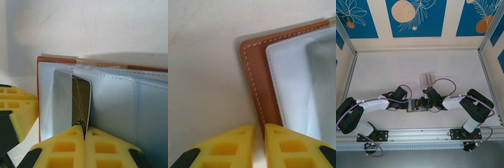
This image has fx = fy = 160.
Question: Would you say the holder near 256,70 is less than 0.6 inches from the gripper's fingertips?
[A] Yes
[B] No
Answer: B

